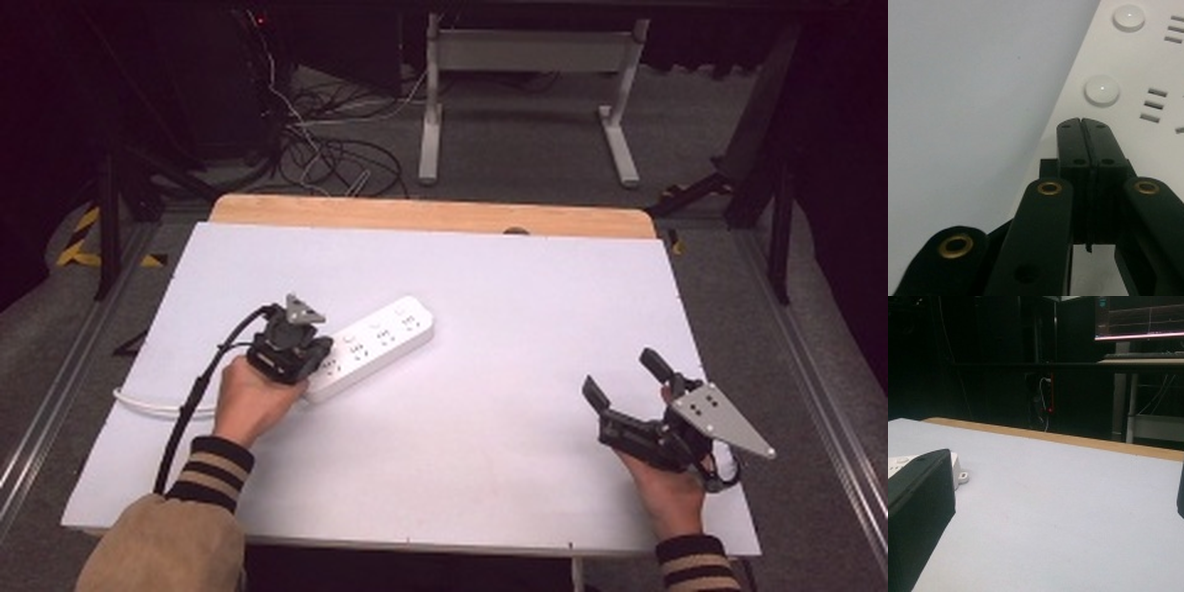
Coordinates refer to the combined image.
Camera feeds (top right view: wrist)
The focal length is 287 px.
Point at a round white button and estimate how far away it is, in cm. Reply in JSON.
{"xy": [1100, 89], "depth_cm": 12.5}
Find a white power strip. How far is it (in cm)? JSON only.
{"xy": [1168, 132], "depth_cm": 11.7}
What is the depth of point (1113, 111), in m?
0.123
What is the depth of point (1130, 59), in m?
0.132
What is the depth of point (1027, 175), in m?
0.105
